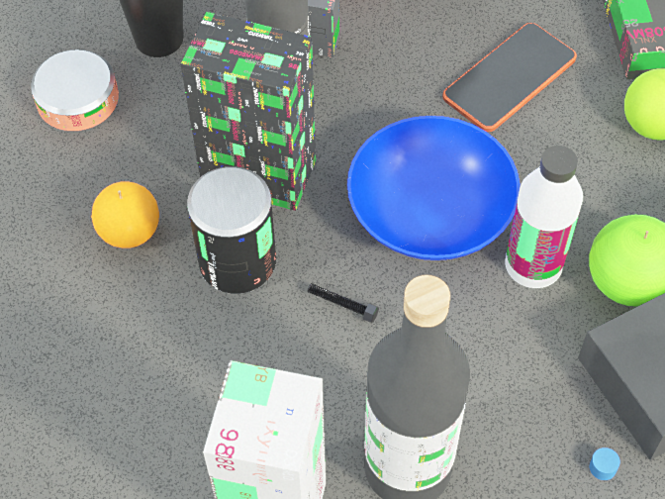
**i need the depth for the box at (267, 436)
(in inches) Digits only.**
34.9

**i need the depth for pixel (226, 117)
(in inches) Digits only.**
44.7

**i need the depth for the bolt at (345, 302)
(in inches) Digits only.**
45.9

**i need the depth for the phone at (509, 76)
(in inches) Digits only.**
51.5

**i need the depth for pixel (276, 175)
(in inches) Digits only.**
46.8

**i need the depth for the cap at (604, 463)
(in inches) Digits only.**
42.4

**Order pixel (446, 482) and pixel (95, 113) by distance to the camera: which is closest?**
pixel (446, 482)

